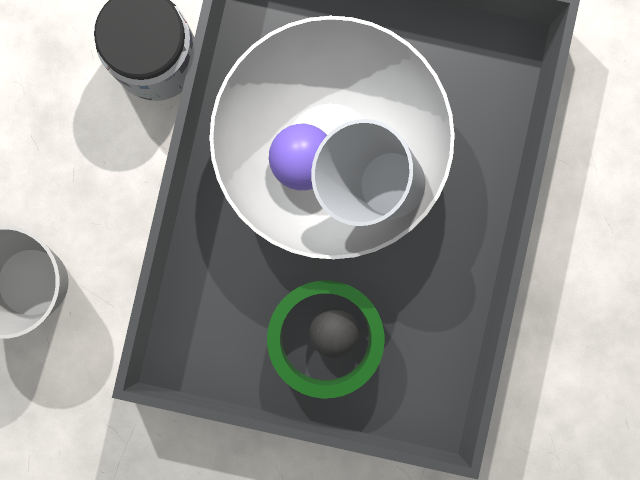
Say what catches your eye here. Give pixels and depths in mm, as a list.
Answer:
- ball [295,155]: 831 mm
- bowl [325,95]: 888 mm

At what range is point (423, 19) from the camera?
0.897m

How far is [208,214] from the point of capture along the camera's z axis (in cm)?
88.9

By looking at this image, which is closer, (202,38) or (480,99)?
(202,38)

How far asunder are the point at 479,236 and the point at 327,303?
14.6 cm

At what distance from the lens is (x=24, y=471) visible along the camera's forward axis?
88.1 centimetres

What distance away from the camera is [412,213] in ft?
2.750

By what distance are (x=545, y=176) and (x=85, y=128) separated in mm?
409

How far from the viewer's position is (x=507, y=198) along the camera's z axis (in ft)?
2.920

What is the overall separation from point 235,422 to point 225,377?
79mm

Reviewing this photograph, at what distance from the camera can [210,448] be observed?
88.2 cm

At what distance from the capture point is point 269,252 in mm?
887

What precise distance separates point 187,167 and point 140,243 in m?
0.079

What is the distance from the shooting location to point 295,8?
0.897m

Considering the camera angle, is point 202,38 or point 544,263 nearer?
point 202,38

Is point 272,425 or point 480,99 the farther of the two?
point 480,99

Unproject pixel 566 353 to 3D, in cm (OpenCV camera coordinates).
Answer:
(21.6, 10.0, 88.7)

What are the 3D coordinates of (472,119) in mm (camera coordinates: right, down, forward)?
(135, -106, 893)
